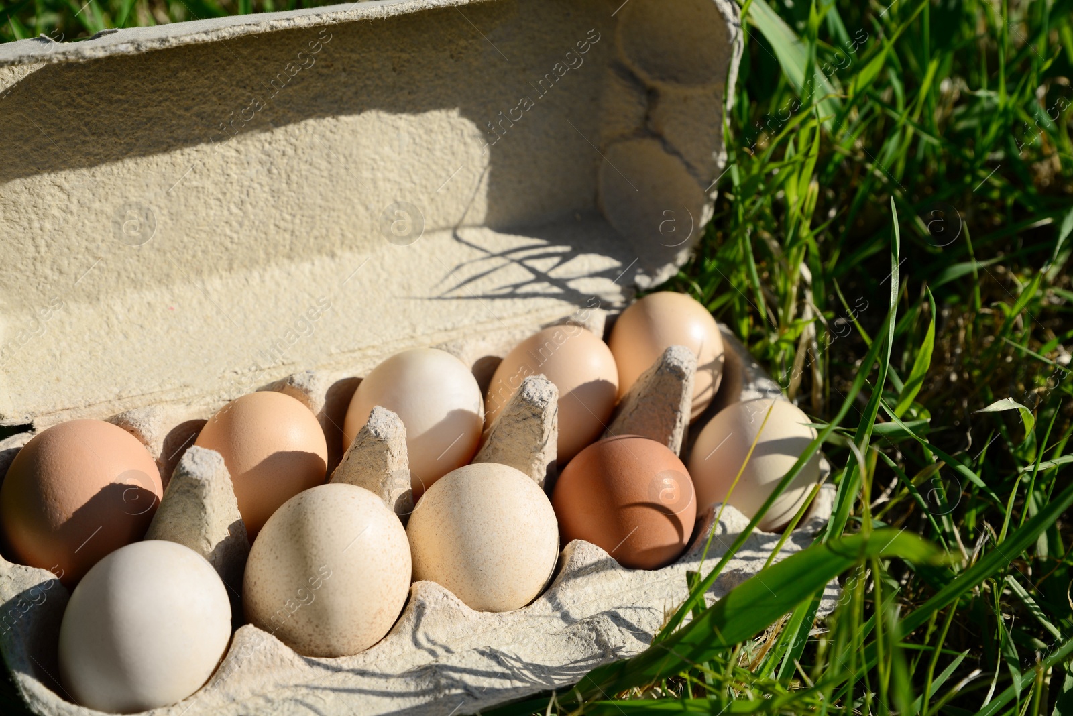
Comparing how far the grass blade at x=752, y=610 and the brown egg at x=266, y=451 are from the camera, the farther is the brown egg.
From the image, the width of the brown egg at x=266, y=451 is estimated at 4.0 cm.
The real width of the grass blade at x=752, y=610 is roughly 1.2 cm.
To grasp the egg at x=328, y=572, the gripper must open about 4.4 cm.
